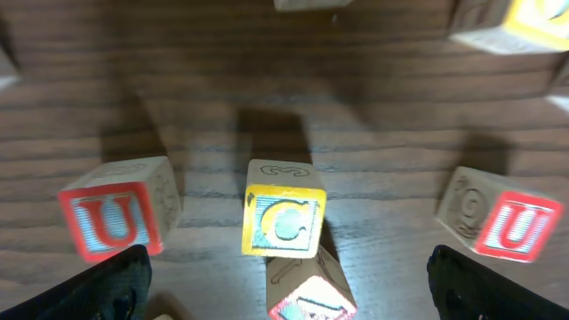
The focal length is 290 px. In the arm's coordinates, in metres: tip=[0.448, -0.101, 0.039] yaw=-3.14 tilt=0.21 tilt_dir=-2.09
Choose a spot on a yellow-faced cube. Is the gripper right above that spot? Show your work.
Yellow-faced cube: at (285, 194)
Going straight down, the gripper lands at: (279, 236)
Gap right in the picture ≈ 0.002 m
Gap up in the picture ≈ 0.018 m
Picture right, in the arm's axes = (cos(yaw), sin(yaw)) = (cos(-3.14), sin(-3.14)) = (-1.000, -0.002)
Picture up, in the arm's axes = (-sin(yaw), cos(yaw)) = (0.002, -1.000)
Move = gap right × picture right + gap up × picture up = 0.002 × (-1.000, -0.002) + 0.018 × (0.002, -1.000) = (-0.002, -0.018) m
Goal = tip + move = (0.448, -0.101) + (-0.002, -0.018) = (0.446, -0.119) m
Length of the move = √((-0.002)² + (-0.018)²) = 0.018 m
Lined up (within 0.02 m)? 0.018 < 0.02, so yes
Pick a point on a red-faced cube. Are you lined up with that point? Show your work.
Red-faced cube: at (121, 205)
Going straight down, the gripper lands at: (279, 236)
Gap right in the picture ≈ -0.056 m
Gap up in the picture ≈ 0.014 m
Picture right, in the arm's axes = (cos(yaw), sin(yaw)) = (cos(-3.14), sin(-3.14)) = (-1.000, -0.002)
Picture up, in the arm's axes = (-sin(yaw), cos(yaw)) = (0.002, -1.000)
Move = gap right × picture right + gap up × picture up = -0.056 × (-1.000, -0.002) + 0.014 × (0.002, -1.000) = (0.056, -0.014) m
Goal = tip + move = (0.448, -0.101) + (0.056, -0.014) = (0.504, -0.115) m
Length of the move = √(0.056² + (-0.014)²) = 0.058 m
Lined up (within 0.02 m)? 0.058 ≥ 0.02, so no
